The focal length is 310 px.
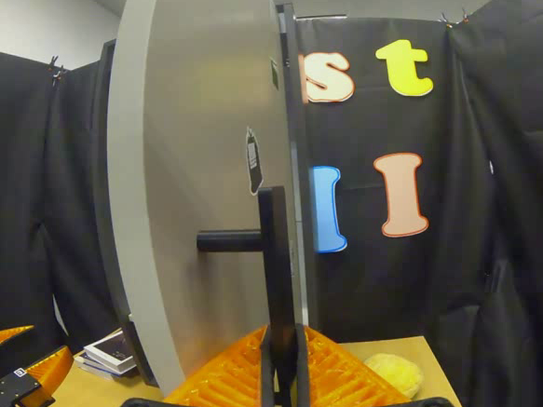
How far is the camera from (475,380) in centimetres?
26.1

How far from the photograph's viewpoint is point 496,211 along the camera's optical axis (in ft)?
1.002

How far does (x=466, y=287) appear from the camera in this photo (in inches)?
12.75

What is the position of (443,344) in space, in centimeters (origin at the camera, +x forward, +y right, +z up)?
(32.4, 24.0, -22.6)

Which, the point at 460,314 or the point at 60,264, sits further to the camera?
the point at 60,264

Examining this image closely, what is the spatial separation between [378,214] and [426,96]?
8.09 inches

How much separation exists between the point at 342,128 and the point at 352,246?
0.576ft

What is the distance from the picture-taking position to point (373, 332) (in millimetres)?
365

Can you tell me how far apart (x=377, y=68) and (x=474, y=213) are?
0.872 feet

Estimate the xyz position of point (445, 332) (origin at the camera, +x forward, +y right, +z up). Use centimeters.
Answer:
(32.9, 24.1, -20.6)

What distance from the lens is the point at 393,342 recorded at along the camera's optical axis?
1.014 feet

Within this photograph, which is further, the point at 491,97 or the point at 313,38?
the point at 313,38

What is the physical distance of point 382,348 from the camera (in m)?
0.296

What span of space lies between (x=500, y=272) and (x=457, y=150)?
197 millimetres

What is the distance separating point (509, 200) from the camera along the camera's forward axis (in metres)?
0.277

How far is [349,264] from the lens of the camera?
369 mm

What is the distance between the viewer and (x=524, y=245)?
249 mm

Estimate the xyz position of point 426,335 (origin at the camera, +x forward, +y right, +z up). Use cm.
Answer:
(35.1, 22.2, -21.9)

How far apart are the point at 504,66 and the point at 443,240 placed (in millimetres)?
274

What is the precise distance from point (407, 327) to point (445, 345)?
6.7 cm
